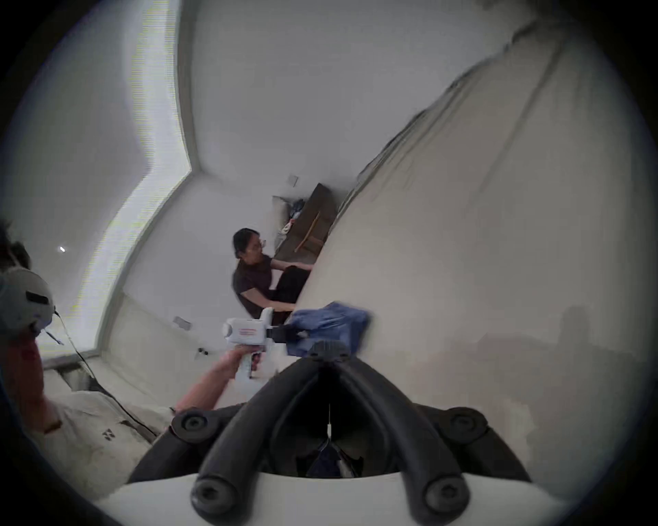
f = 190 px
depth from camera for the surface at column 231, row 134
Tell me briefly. The estimated depth of the surface at column 231, row 134 from the camera is 1493 mm.
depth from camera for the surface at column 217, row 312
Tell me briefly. The estimated depth of the surface at column 217, row 312 from the camera is 1998 mm.
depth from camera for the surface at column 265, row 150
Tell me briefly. The estimated depth of the surface at column 265, row 150 from the camera is 1595 mm.
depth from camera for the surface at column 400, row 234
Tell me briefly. The estimated depth of the surface at column 400, row 234 from the camera is 521 mm.
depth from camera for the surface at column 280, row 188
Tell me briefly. The estimated depth of the surface at column 280, row 188 from the camera is 2040 mm.
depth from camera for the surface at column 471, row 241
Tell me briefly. The estimated depth of the surface at column 471, row 241 from the camera is 291 mm.
